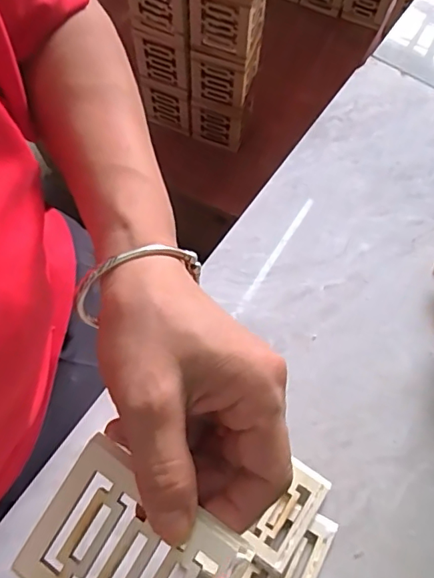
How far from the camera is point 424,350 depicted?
37.2 centimetres

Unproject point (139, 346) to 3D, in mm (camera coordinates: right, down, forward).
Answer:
(-28, 21, 189)

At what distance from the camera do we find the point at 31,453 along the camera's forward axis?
34.3 cm

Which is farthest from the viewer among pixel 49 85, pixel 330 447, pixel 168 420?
pixel 330 447

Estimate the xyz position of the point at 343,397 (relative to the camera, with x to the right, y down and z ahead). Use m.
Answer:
(0.093, 0.078, 0.359)

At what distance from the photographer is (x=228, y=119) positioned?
26.37 inches

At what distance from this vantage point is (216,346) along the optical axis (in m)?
0.190

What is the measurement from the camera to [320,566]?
319mm

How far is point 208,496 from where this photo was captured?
20.4cm

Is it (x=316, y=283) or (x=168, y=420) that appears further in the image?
(x=316, y=283)

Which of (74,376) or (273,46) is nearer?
(74,376)

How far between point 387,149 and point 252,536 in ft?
1.109

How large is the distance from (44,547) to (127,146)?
0.184 metres

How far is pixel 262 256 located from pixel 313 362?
0.313ft

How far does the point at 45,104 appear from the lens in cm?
27.5

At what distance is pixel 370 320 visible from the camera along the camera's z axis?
0.382 m

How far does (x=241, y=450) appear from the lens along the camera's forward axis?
19.7cm

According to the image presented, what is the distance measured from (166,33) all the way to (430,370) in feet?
1.539

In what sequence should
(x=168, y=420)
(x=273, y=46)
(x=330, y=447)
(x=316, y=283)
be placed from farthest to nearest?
(x=273, y=46) > (x=316, y=283) > (x=330, y=447) > (x=168, y=420)

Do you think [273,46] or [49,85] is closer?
[49,85]

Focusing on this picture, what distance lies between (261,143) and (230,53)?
17.8 centimetres

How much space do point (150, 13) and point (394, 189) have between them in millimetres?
346

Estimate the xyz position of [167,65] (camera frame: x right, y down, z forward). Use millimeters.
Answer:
(-59, -278, 623)
